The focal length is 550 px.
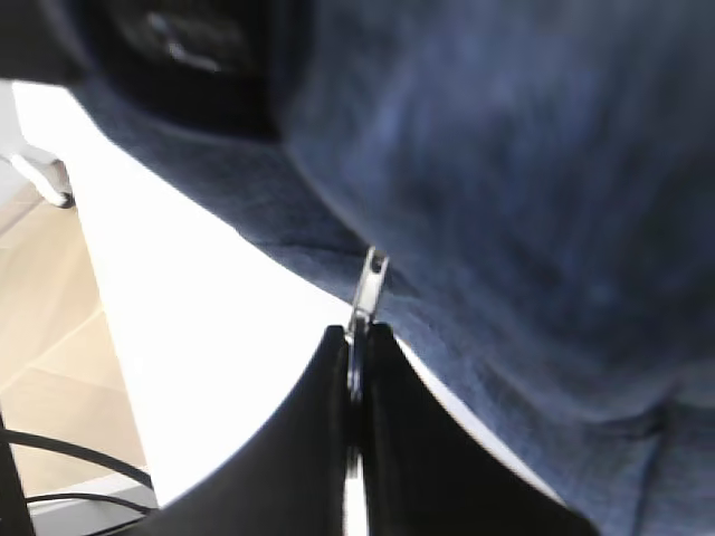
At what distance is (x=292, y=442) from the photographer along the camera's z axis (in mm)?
76

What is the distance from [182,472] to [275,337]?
0.199ft

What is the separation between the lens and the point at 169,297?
249 mm

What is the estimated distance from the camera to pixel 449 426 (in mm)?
81

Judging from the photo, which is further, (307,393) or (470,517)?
(307,393)

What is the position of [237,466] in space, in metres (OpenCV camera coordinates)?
(-0.016, 0.028, 0.071)

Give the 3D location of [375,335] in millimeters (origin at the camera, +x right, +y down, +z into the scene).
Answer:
(3, 18, 113)

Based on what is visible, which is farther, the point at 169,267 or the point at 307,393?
the point at 169,267

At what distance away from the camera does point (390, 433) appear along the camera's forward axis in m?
0.08

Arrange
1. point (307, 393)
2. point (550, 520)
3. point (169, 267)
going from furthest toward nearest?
point (169, 267)
point (307, 393)
point (550, 520)

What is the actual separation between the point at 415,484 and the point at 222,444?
158 millimetres

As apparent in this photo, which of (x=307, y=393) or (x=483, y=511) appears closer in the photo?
(x=483, y=511)

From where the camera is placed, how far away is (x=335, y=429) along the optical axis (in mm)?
80

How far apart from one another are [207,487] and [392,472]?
0.02 meters

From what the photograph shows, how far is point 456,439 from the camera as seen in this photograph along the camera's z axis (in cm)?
7.7

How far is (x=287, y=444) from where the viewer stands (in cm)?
7.5

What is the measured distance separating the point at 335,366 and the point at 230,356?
0.13m

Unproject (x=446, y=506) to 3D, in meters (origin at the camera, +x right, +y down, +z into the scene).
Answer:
(0.009, 0.028, 0.060)

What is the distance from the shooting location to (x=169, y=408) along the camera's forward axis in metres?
0.22

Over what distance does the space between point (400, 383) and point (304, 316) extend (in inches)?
4.72

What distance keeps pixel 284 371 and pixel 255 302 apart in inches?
1.34

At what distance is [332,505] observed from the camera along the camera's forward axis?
0.201 ft

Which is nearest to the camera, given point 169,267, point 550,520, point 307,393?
point 550,520
